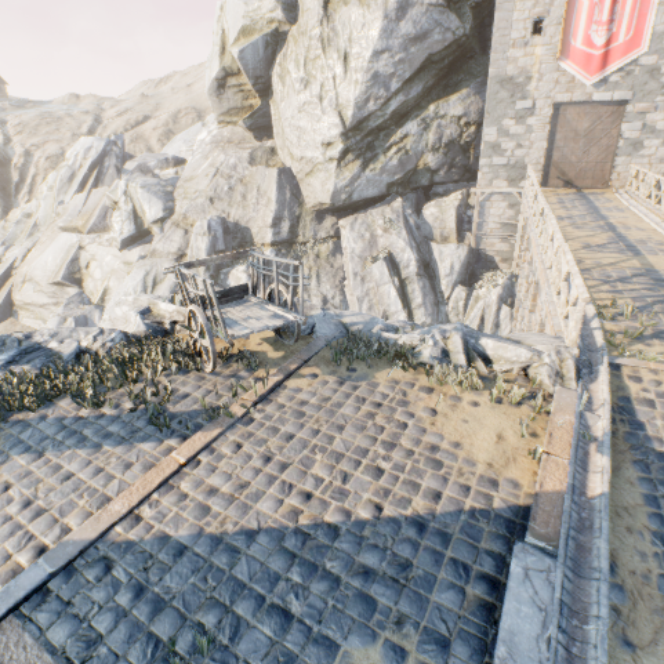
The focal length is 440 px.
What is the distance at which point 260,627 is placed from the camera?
3.94 metres

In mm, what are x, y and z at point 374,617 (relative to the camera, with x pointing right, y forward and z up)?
(350, 4035, -2444)

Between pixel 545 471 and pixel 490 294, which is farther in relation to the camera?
pixel 490 294

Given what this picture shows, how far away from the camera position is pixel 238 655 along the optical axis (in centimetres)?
375

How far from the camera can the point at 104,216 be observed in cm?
3079

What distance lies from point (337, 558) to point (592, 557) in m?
2.42

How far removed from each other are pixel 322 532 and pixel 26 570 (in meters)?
2.92

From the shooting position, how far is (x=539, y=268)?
12297 millimetres

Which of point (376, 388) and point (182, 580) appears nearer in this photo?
point (182, 580)

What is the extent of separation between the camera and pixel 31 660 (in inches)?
144

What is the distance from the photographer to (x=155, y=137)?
150ft

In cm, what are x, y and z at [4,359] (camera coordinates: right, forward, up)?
(-581, 747, -47)

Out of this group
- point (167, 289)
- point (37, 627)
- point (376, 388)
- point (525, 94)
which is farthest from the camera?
point (167, 289)

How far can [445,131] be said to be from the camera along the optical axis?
79.1 feet

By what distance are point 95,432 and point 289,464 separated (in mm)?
2880

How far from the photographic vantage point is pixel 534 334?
8.52 metres

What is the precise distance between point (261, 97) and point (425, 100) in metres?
11.5

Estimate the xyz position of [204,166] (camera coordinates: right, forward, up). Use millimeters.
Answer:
(-9073, 30040, 11854)

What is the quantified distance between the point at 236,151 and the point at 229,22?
8551 millimetres

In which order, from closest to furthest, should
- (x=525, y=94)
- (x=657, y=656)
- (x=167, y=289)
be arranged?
(x=657, y=656) → (x=525, y=94) → (x=167, y=289)

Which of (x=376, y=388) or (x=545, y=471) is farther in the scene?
(x=376, y=388)

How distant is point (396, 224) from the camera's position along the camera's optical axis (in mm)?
25140

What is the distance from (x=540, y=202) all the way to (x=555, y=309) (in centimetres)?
664
